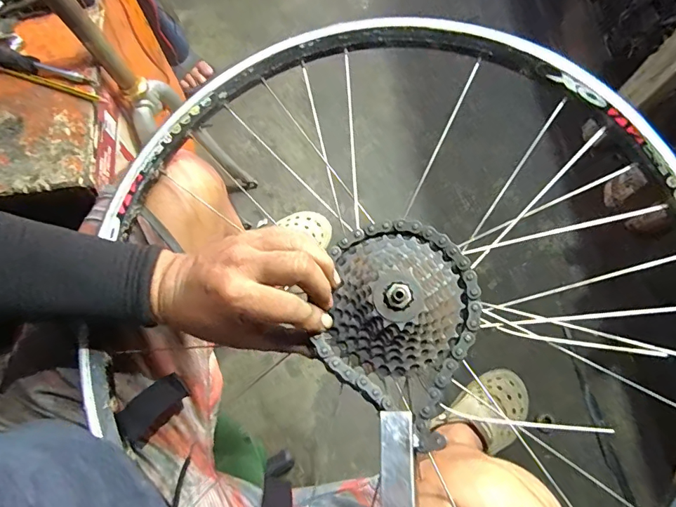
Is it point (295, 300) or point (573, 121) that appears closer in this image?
point (295, 300)

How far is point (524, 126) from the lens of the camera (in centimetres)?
105.9

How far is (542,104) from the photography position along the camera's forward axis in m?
1.021

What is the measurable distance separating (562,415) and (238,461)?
674mm

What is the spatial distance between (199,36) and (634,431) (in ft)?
4.580

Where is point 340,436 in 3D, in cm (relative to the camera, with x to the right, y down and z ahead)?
(0.5, 37.1, 89.6)

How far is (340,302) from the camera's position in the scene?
1.189 ft

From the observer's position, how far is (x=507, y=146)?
109.0 cm

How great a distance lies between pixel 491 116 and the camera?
108.4 cm

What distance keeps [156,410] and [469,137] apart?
38.32 inches

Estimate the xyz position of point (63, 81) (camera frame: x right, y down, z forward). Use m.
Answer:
(-0.363, -0.228, 0.588)

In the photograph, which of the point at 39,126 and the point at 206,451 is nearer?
the point at 206,451

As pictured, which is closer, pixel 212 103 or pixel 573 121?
pixel 212 103

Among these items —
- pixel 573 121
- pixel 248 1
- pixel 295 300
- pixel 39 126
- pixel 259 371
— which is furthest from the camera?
pixel 248 1

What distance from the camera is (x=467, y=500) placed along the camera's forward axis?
14.53 inches

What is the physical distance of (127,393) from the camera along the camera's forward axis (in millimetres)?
444

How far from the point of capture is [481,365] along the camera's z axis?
94.5 centimetres

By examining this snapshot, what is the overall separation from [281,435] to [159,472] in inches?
19.78

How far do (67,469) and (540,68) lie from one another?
1.709 feet

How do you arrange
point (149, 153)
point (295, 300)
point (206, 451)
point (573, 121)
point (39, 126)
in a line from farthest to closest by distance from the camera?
point (573, 121)
point (39, 126)
point (206, 451)
point (149, 153)
point (295, 300)

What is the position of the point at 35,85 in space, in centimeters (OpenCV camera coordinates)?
(-40.2, -22.3, 59.1)

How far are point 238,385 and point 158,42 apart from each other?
0.698m

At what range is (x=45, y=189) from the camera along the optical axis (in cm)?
54.4
